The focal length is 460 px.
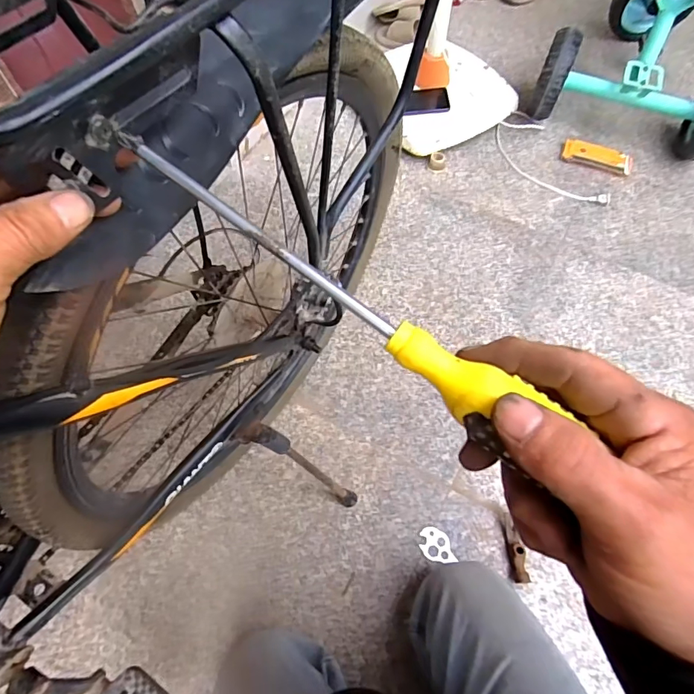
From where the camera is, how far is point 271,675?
0.552 metres

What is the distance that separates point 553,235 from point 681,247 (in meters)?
0.272

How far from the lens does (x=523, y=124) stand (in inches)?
45.67

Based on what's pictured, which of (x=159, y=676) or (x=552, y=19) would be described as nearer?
(x=159, y=676)

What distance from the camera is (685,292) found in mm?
953

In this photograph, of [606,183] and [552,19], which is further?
[552,19]

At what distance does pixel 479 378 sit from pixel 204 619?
0.693 metres

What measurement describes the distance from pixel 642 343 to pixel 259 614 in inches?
33.59

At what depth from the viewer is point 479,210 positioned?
1053 mm

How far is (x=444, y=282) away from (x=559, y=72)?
1.773 ft

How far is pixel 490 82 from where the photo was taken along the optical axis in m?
1.118

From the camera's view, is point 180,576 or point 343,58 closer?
point 343,58

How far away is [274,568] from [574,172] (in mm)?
1078

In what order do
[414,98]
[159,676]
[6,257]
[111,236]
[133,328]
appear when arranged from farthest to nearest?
[414,98] → [133,328] → [159,676] → [111,236] → [6,257]

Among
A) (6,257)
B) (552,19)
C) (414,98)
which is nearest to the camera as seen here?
(6,257)

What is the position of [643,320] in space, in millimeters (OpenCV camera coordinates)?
(599, -53, 924)

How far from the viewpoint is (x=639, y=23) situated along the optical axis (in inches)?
48.39

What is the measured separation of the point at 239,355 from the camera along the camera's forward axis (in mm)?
415

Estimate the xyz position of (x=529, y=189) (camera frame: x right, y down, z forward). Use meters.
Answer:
(0.432, -0.373, 1.082)

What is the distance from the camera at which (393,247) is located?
1.006m

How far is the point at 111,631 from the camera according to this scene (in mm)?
676

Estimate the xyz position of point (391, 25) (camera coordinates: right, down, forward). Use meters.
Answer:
(0.125, -0.905, 1.287)

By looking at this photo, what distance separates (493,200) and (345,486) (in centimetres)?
73.2
